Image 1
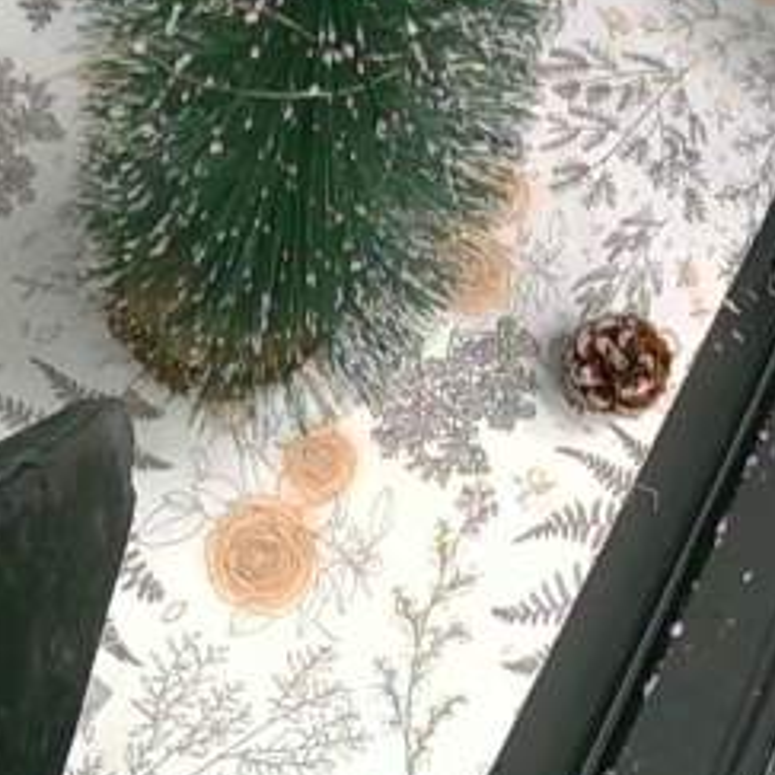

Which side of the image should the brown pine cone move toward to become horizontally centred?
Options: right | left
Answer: left
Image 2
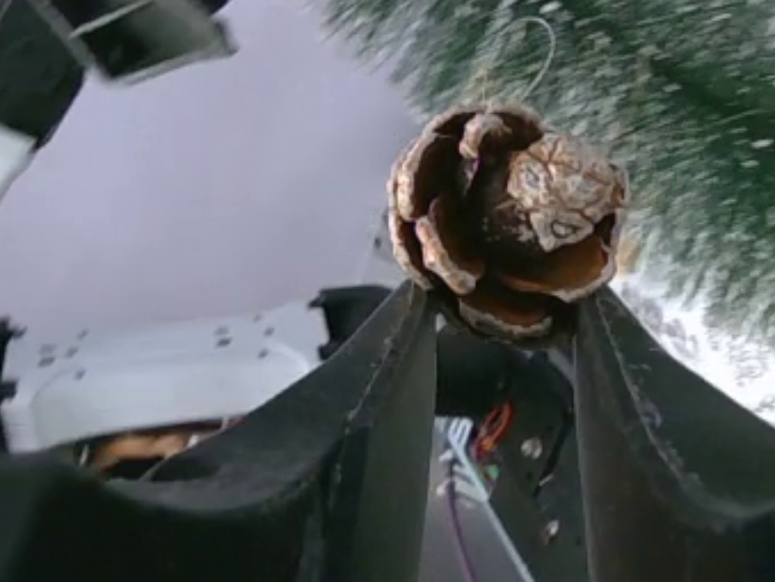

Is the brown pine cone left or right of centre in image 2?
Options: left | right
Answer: right
